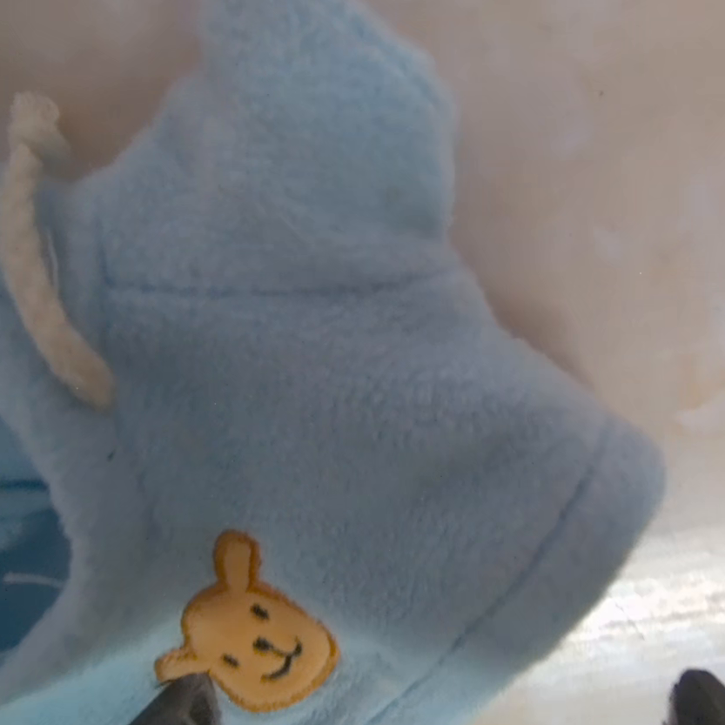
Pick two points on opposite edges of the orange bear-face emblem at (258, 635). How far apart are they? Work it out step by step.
Physical span ~ 3.1 cm
Endpoints: (191, 602), (332, 673)
Span in pixels = sqrt((332 - 191)**2 + (673 - 602)**2) = 158 px
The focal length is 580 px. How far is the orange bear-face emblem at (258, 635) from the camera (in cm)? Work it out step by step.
Distance = focal length * physical span / span in pixels = 580 * 3.1 / 158 = 11.4 cm
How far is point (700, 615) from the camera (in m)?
0.122
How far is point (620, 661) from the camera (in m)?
0.126
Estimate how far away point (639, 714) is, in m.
0.128
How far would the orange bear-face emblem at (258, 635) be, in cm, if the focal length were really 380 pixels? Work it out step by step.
Distance = focal length * physical span / span in pixels = 380 * 3.1 / 158 = 7.5 cm
